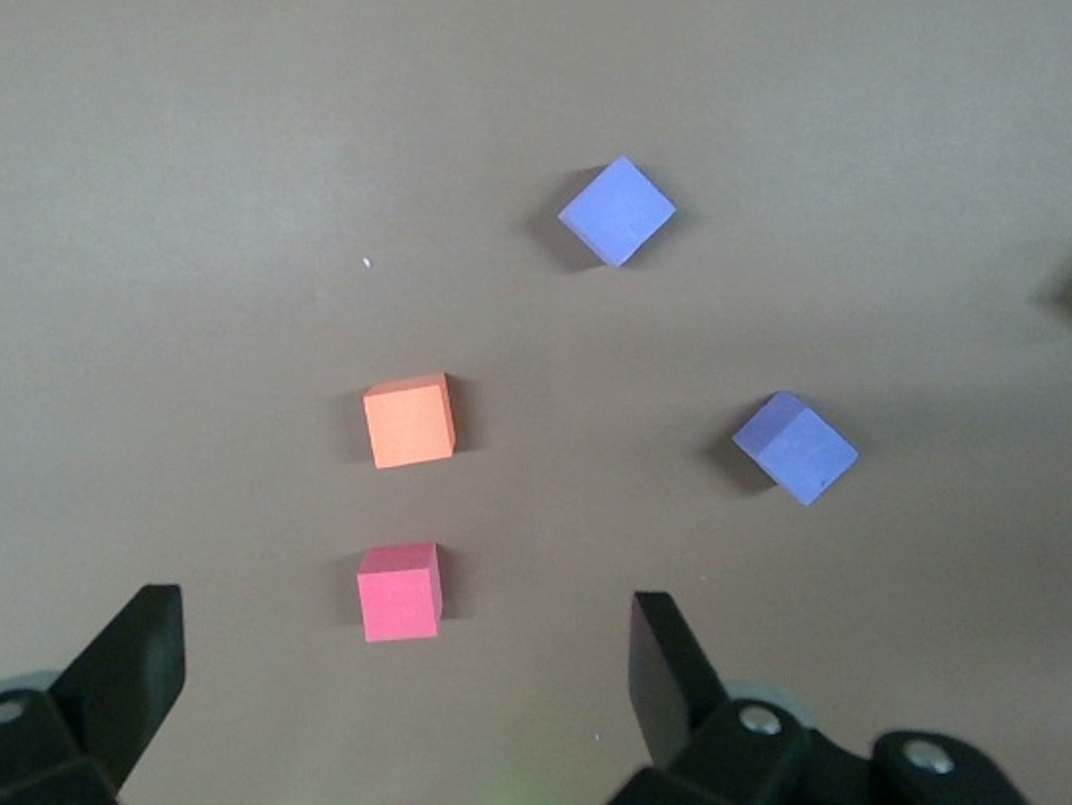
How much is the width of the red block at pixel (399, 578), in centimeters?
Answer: approximately 6.9 centimeters
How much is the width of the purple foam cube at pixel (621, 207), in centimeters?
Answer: approximately 6.6 centimeters
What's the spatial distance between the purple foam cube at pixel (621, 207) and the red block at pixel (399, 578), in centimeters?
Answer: approximately 34.7 centimeters
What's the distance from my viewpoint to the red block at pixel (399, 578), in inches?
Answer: approximately 24.7 inches
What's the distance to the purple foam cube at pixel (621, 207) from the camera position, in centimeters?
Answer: approximately 57.9 centimeters
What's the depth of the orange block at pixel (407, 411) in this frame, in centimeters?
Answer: approximately 60.3 centimeters
